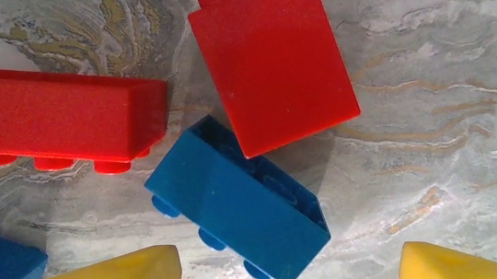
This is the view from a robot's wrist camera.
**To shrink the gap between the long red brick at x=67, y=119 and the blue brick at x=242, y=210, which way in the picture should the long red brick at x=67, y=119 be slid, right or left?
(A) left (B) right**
B

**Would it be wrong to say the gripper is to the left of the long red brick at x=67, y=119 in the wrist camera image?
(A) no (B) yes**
B

